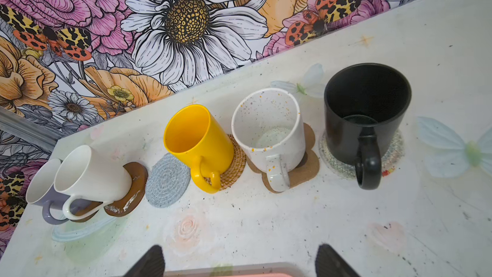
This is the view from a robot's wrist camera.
Please report the up or down distance, in the wrist camera image, between the gripper's pointing line and the black cup near 367,91. Report lengths in inches.
1.0 inches up

Give me the side offset to the white speckled mug near 268,131, measured from the fingertips. Report lengths in inches.
2.1 inches to the right

How far is the yellow cup near 198,145 from the end effector fingertips? Report lengths in inches.
approximately 7.6 inches

Left or right: where is the black cup near 367,91 relative to the jaws?
right

Camera view: the grey-blue coaster near 168,178 left or right of the gripper?
left

Given the gripper's current pointing direction, how far ahead of the fingertips is the grey-blue coaster near 168,178? Report lengths in inches.
approximately 10.3 inches

Robot, how far forward along the gripper's pointing direction is the white speckled mug near 268,131 from your fingertips? Report lengths in inches.
approximately 9.9 inches

